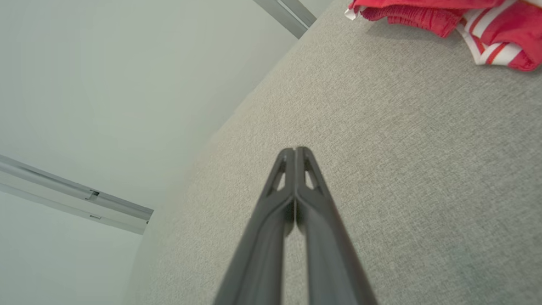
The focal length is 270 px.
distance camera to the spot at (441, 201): 16 centimeters
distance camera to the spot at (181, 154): 103 centimeters
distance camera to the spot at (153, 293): 44 centimeters
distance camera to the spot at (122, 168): 106 centimeters
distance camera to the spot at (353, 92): 25 centimeters
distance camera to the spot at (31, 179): 105 centimeters
